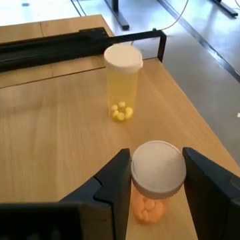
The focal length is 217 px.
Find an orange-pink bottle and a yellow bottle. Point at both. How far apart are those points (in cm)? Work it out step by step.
Orange-pink bottle: at (156, 179), depth ≈ 9.2 cm
Yellow bottle: at (122, 83), depth ≈ 15.7 cm
Difference across the image ≈ 5.6 cm
Depth difference = 15.7 − 9.2 = 6.5 cm
Straight-line distance = √(difference across the image² + depth difference²) = √(5.6² + 6.5²) = 8.6 cm
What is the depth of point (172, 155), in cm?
9.9
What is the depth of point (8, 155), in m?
0.160
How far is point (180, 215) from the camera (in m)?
0.144
